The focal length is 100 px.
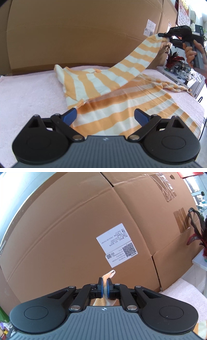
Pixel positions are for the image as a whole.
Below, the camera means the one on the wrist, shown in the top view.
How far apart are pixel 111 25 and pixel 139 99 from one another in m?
0.28

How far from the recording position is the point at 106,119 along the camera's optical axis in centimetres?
18.2

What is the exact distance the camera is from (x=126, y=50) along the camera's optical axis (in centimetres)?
41.1

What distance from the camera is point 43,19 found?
0.19m

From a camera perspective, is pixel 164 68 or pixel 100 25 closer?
pixel 100 25

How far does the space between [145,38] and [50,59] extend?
17.02 inches

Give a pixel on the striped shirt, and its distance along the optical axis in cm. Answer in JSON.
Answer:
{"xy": [129, 109], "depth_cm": 21.1}

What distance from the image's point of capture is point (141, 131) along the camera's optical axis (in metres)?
0.07

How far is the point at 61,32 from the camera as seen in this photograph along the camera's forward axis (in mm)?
247

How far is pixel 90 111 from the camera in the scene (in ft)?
0.63

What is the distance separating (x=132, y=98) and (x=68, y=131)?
21.2cm

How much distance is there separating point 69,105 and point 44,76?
0.529 feet

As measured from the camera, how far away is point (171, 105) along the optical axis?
0.842 ft

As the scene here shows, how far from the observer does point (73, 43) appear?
11.55 inches

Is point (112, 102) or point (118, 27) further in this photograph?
point (118, 27)

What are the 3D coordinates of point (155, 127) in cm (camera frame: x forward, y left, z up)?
(7.8, -4.6, -3.9)

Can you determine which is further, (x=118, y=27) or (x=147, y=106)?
(x=118, y=27)

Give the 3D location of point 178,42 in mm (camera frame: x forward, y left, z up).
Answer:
(249, -258, 158)

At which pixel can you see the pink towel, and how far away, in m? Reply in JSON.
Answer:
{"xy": [32, 93], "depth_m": 0.195}
